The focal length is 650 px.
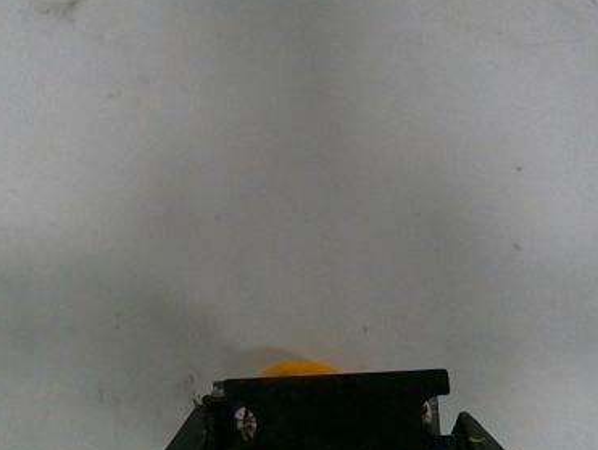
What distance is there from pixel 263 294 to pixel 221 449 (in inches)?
3.65

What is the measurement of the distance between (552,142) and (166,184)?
0.12 meters

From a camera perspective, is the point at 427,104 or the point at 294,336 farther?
the point at 427,104

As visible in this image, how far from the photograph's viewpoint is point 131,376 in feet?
0.56

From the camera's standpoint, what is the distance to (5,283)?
17.5cm

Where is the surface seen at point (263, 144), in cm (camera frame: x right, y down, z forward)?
(-1.1, -2.3, 19.0)

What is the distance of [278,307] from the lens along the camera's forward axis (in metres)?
0.18

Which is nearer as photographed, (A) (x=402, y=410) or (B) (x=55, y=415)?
(A) (x=402, y=410)

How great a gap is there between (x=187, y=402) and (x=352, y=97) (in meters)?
0.10

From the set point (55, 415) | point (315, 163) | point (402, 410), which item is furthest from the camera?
point (315, 163)

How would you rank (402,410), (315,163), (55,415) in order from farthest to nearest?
(315,163), (55,415), (402,410)

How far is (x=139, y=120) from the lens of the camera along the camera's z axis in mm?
190

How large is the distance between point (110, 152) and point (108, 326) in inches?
2.00

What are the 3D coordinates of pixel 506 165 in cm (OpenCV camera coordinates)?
(6.1, -1.7, 19.4)

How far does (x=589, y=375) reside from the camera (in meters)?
0.18

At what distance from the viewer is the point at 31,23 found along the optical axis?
195 mm

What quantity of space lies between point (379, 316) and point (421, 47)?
8.4 cm

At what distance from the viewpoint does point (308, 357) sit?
0.18 metres

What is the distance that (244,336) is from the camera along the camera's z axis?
0.576 ft

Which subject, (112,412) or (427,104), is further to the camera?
(427,104)

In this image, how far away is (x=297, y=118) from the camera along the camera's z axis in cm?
19.3

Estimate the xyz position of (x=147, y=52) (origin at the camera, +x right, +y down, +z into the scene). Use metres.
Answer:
(-0.046, -0.052, 0.195)
